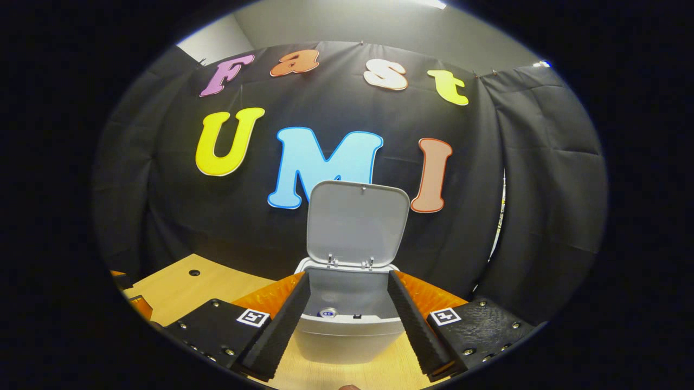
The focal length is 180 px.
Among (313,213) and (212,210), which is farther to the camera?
(212,210)

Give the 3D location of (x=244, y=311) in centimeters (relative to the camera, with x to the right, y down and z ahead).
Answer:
(-5.7, 6.9, 6.2)

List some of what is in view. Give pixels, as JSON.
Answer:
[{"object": "pop can", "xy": [327, 312]}, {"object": "bin", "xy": [349, 336]}]

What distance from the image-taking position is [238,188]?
0.502 meters

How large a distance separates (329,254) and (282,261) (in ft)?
0.997

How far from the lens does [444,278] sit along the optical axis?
0.609 meters

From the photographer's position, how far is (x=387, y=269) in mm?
354

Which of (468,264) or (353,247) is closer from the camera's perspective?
(353,247)

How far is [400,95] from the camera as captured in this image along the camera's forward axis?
1.688ft

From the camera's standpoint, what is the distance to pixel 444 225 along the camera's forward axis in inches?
23.37

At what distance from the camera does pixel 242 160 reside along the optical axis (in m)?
0.487

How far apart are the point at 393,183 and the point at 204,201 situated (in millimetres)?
702

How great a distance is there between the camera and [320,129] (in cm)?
50.4

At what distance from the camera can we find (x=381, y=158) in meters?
0.524

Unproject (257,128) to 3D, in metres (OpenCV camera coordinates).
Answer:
(-0.317, -0.283, 0.485)

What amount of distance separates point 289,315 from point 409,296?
0.084m

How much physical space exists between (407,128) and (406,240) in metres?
0.452

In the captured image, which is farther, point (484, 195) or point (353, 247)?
point (484, 195)
